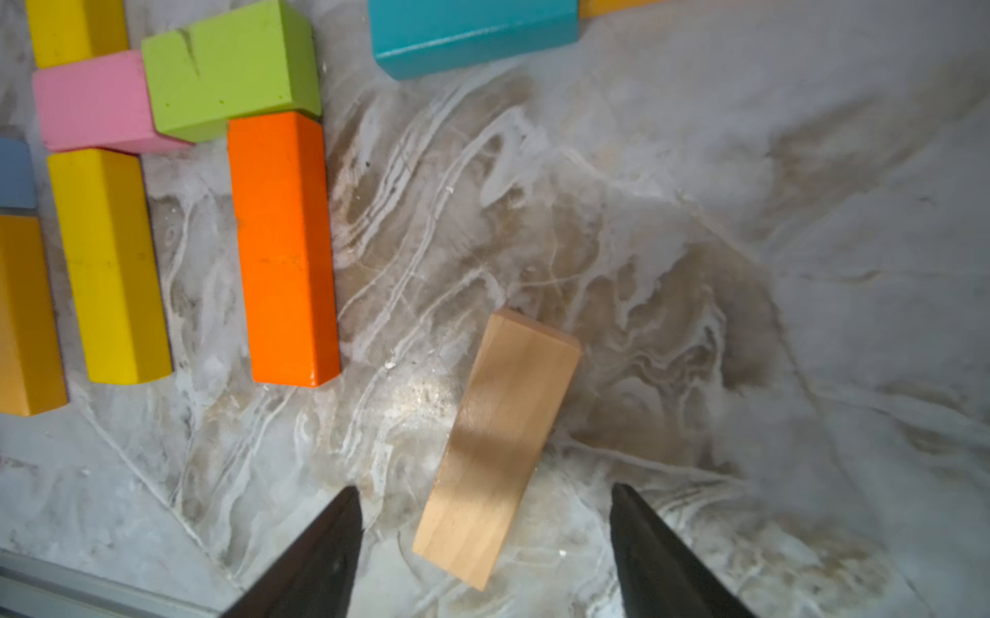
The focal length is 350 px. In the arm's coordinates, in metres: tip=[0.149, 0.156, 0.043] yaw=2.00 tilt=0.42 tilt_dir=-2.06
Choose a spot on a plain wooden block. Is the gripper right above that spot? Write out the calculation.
Plain wooden block: at (497, 448)
Going straight down, the gripper lands at: (504, 469)
Error right in the picture: about -0.002 m
Error up in the picture: about 0.006 m
Picture right, in the arm's axes = (cos(yaw), sin(yaw)) = (cos(2.00), sin(2.00)) = (-0.416, 0.909)
Picture up, in the arm's axes = (-sin(yaw), cos(yaw)) = (-0.909, -0.416)
Move = error right * picture right + error up * picture up = -0.002 * (-0.416, 0.909) + 0.006 * (-0.909, -0.416) = (-0.005, -0.004) m
Target = tip + move = (0.149, 0.156) + (-0.005, -0.004) = (0.144, 0.152) m
Distance to move = sqrt((-0.005)^2 + (-0.004)^2) = 0.006 m
Lined up (within 0.02 m)? 0.006 < 0.02, so yes
